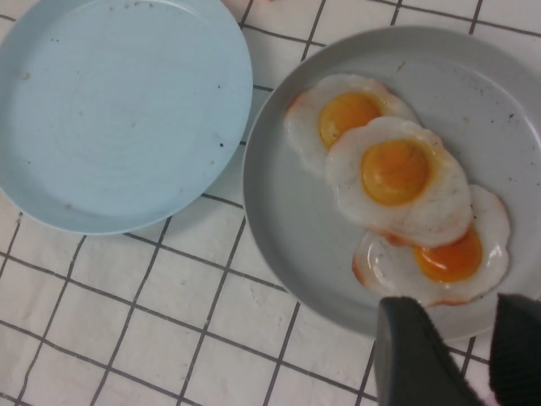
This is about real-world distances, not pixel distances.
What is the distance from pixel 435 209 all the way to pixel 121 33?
9.63 inches

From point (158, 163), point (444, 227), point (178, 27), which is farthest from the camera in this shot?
point (178, 27)

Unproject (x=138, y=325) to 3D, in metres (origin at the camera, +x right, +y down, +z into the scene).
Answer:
(-0.081, 0.075, 0.311)

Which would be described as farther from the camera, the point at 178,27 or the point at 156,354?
the point at 178,27

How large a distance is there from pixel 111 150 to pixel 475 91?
23.5 centimetres

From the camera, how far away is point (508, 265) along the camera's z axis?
292 millimetres

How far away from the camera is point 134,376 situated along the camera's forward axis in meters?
0.304

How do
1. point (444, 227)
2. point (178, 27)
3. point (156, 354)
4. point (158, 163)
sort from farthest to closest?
point (178, 27) > point (158, 163) > point (156, 354) > point (444, 227)

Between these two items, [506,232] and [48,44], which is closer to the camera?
[506,232]

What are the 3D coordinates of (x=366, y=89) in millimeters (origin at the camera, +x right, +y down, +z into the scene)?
(59, -70, 322)

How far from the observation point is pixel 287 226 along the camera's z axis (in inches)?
12.30

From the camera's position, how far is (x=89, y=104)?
1.155ft

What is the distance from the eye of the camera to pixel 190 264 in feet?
1.038

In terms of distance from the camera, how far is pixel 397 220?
289mm

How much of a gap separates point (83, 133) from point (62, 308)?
0.118 m

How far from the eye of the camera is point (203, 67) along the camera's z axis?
0.348 metres

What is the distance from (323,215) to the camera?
1.024ft

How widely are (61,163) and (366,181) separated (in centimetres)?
20.4

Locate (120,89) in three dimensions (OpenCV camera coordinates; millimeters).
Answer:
(-104, -79, 352)

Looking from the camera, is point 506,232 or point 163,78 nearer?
point 506,232

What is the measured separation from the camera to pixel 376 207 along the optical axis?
29.3 centimetres

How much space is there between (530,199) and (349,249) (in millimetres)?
106

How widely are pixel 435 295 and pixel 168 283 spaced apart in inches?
6.20
